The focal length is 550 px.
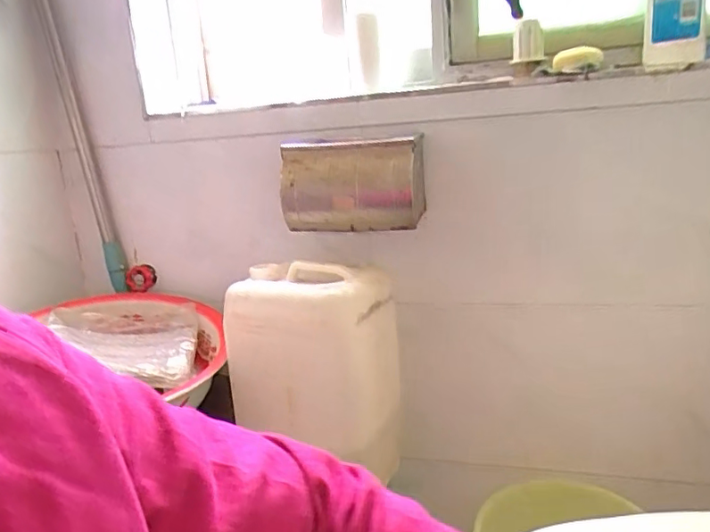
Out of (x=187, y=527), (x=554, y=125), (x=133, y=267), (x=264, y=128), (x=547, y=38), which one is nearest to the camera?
(x=187, y=527)

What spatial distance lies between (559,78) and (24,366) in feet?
2.618

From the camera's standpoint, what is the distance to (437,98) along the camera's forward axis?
0.852m

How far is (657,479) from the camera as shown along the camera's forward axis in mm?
904

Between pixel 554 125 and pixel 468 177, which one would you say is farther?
pixel 468 177

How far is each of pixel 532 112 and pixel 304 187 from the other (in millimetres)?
369

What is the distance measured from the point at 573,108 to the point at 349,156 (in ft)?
1.120

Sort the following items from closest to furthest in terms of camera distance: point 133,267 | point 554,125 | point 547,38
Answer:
point 547,38 < point 554,125 < point 133,267

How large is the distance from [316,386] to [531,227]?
1.996 ft

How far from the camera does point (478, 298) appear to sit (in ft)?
3.139

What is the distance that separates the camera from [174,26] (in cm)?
112.0

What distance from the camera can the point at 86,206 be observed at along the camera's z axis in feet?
3.501

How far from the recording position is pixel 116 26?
972mm

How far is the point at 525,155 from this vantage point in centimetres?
96.8

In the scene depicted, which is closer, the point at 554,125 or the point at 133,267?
the point at 554,125

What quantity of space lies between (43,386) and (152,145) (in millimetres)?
927

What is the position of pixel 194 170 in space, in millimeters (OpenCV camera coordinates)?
(-314, -187, 1070)

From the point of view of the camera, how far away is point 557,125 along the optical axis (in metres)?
0.869

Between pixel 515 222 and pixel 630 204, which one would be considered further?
pixel 515 222

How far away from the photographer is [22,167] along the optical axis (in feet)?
3.375

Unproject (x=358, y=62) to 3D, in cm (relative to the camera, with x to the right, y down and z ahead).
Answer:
(0.6, -41.2, 111.4)

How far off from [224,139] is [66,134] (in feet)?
1.013

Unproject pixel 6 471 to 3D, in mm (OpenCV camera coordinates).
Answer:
(-117, 69, 184)
